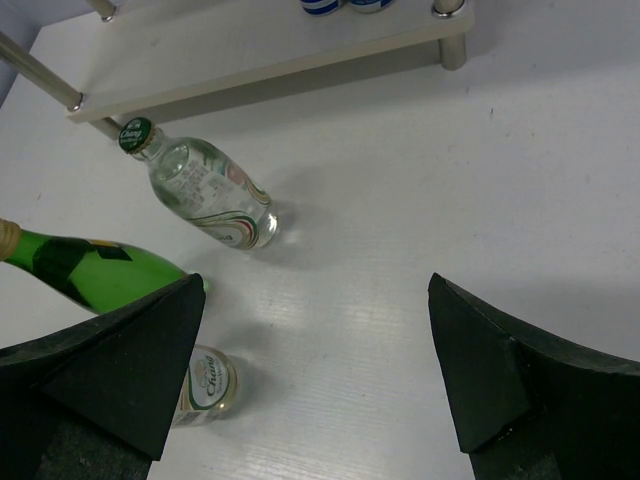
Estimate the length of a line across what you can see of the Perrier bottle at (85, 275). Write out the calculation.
Physical span ≈ 5.0 cm
Edges: (80, 304), (93, 240)
Apparent span = √((93 − 80)² + (304 − 240)²) = 65 px
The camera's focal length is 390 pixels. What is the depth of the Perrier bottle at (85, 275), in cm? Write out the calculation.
Depth = focal length × physical span ÷ apparent span = 390 × 5.0 ÷ 65 = 30.0 cm
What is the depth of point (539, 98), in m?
0.352
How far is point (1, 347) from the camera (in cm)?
47.9
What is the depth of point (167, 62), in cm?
46.3
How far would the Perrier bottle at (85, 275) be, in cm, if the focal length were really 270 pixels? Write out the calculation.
Depth = focal length × physical span ÷ apparent span = 270 × 5.0 ÷ 65 = 20.8 cm
